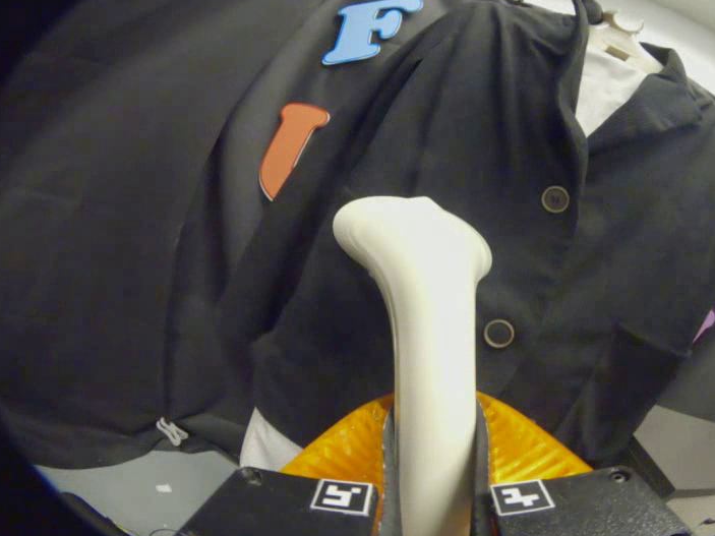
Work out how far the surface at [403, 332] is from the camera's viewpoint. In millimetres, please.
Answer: 128 mm
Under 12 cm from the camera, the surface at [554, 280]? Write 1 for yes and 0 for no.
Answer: 0
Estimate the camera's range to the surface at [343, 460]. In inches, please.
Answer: 4 in
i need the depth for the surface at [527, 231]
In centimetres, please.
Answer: 21 cm
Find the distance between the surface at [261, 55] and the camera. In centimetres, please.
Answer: 70 cm
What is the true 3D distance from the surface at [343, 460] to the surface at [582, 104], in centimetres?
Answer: 33 cm
